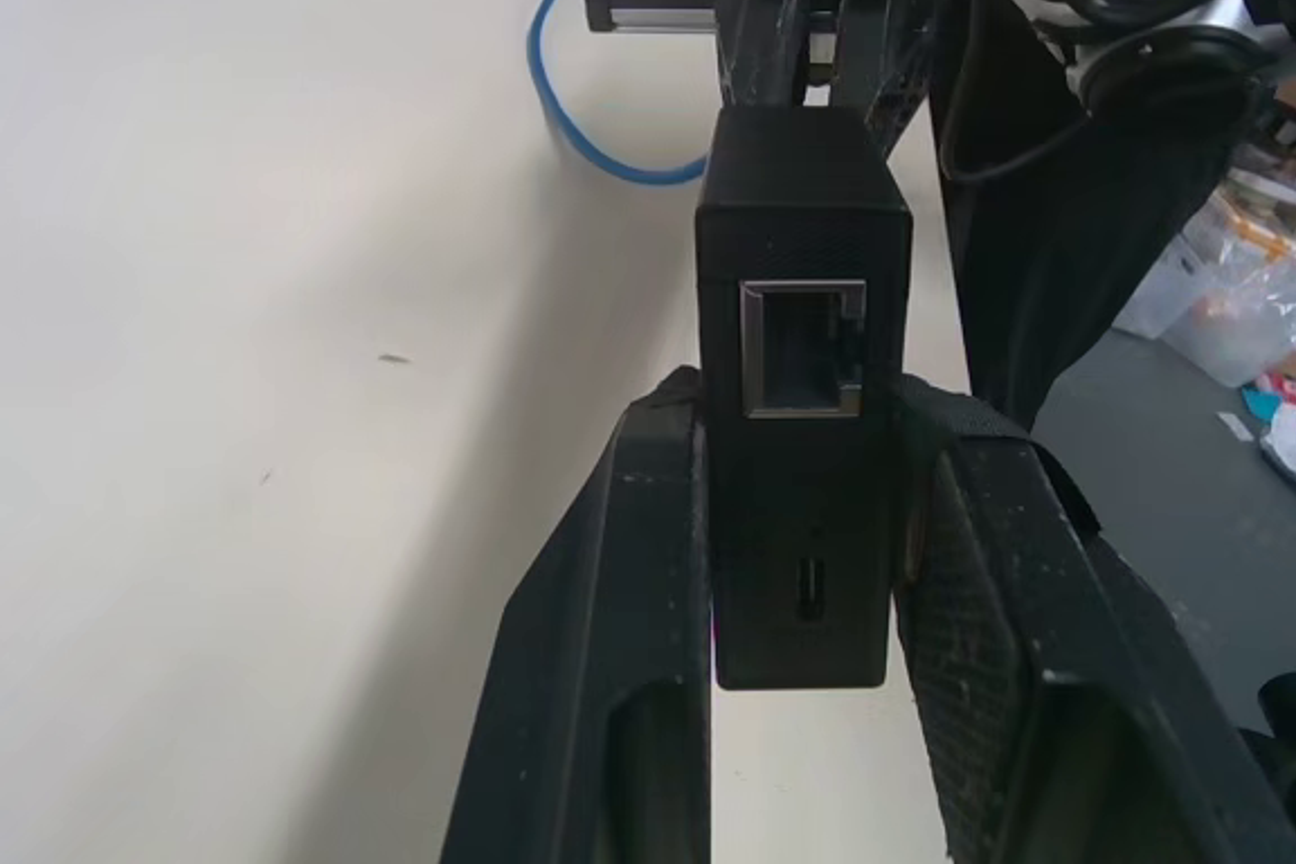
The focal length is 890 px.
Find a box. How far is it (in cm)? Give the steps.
Position in the image: (808, 349)
Endpoints: (705, 397), (894, 397)
Span in the image = 894 - 705 = 189 px
Actual span ≈ 1.8 cm
Distance = focal length · actual span / span in the image = 890 · 1.8 / 189 = 8.5 cm
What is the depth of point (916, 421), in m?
0.086
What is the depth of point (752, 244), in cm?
8.6
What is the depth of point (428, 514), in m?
0.180
